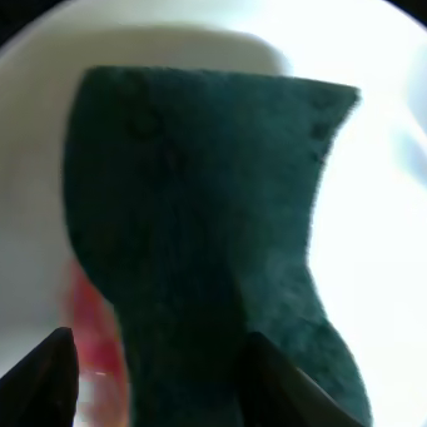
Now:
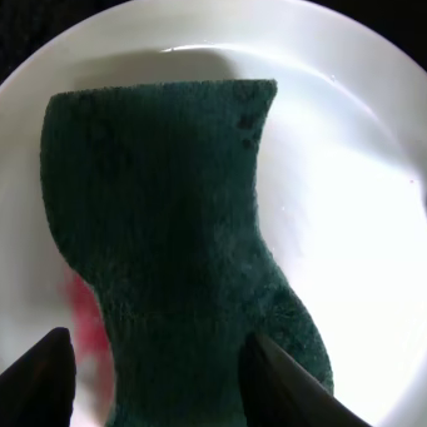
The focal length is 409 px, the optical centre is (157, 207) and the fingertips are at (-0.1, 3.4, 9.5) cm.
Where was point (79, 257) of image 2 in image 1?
[103, 271]
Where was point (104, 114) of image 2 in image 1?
[155, 100]
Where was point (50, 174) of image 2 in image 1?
[76, 167]
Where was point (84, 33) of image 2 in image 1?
out of view
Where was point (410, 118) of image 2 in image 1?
out of view
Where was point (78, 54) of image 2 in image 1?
[109, 17]
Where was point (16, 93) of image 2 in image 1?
[30, 59]
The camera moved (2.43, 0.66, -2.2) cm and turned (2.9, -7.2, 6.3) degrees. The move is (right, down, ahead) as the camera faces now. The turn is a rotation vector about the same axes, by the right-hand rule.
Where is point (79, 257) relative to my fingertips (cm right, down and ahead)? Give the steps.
In image 1: (103, 271)
Lens distortion: small
With the camera's turn undone = (103, 271) rotated by (-2.9, 7.2, -6.3) degrees = (163, 295)
Parallax in x = 163 - 79 = 84 px
Pixels from centre = 163 - 157 = 6 px
Depth = (focal length × move right - pixels from centre × move ahead) / parallax = (409 × 2.43 - 6 × (-2.2)) / 84 = (993.87 - (-13.2)) / 84 = 1007.07 / 84 = 12.0 cm
Right of the camera = (x - centre x) × depth / focal length = (79 - 157) × 12.0 / 409 = -2.3 cm
Down from the camera = (y - centre y) × depth / focal length = (257 - 207) × 12.0 / 409 = 1.5 cm
Offset = (right, down, depth) - fingertips = (-2.3, 1.5, 12.0) - (-0.1, 3.4, 9.5) = (-2.2, -1.9, 2.5) cm
Between the fingers? no
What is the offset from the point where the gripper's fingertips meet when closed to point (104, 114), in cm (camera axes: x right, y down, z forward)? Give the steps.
In image 1: (155, 100)
Lens distortion: small
With the camera's turn undone = (155, 100) rotated by (-2.9, 7.2, -6.3) degrees = (196, 119)
Parallax in x = 196 - 104 = 92 px
Pixels from centre = 196 - 157 = 39 px
Depth = (focal length × move right - pixels from centre × move ahead) / parallax = (409 × 2.43 - 39 × (-2.2)) / 92 = (993.87 - (-85.8)) / 92 = 1079.67 / 92 = 11.7 cm
Right of the camera = (x - centre x) × depth / focal length = (104 - 157) × 11.7 / 409 = -1.5 cm
Down from the camera = (y - centre y) × depth / focal length = (114 - 207) × 11.7 / 409 = -2.7 cm
Offset = (right, down, depth) - fingertips = (-1.5, -2.7, 11.7) - (-0.1, 3.4, 9.5) = (-1.4, -6.1, 2.2) cm
Between the fingers? no
